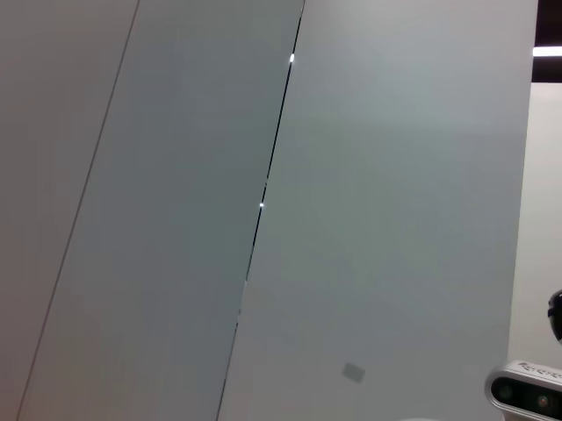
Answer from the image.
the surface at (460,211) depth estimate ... 0.815 meters
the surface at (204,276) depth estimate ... 0.763 meters
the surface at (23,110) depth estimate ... 0.456 meters
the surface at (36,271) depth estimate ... 0.485 meters
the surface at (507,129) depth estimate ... 0.827 meters
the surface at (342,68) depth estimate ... 0.946 meters
